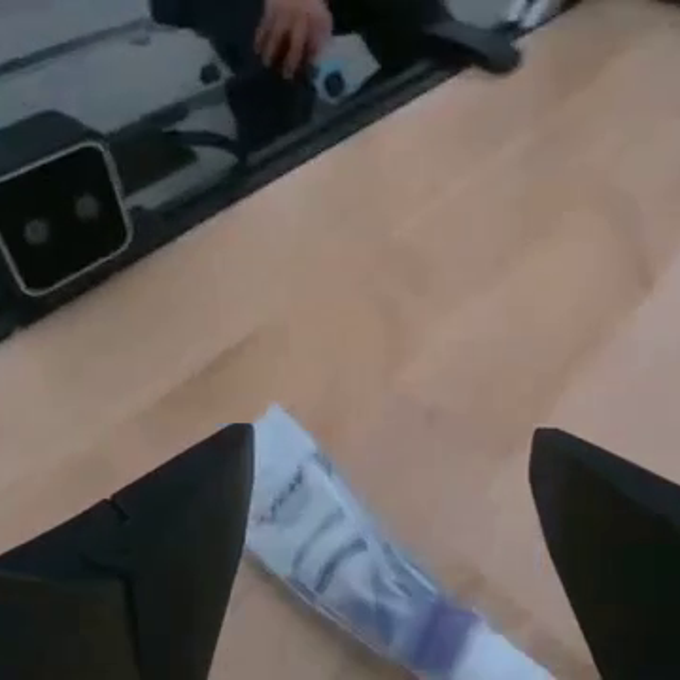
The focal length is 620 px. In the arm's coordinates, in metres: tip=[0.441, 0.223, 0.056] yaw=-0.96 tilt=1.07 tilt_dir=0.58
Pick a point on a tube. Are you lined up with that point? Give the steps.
Tube: at (333, 548)
Spot straight below the gripper: (380, 553)
Gap right in the picture ≈ -0.012 m
Gap up in the picture ≈ 0.001 m
Picture right, in the arm's axes = (cos(yaw), sin(yaw)) = (cos(-0.96), sin(-0.96)) = (0.574, -0.819)
Picture up, in the arm's axes = (-sin(yaw), cos(yaw)) = (0.819, 0.574)
Move = gap right × picture right + gap up × picture up = -0.012 × (0.574, -0.819) + 0.001 × (0.819, 0.574) = (-0.006, 0.010) m
New position = tip + move = (0.441, 0.223) + (-0.006, 0.010) = (0.435, 0.233) m
Distance to move = √((-0.006)² + 0.010²) = 0.012 m
Lined up (within 0.02 m)? 0.012 < 0.02, so yes
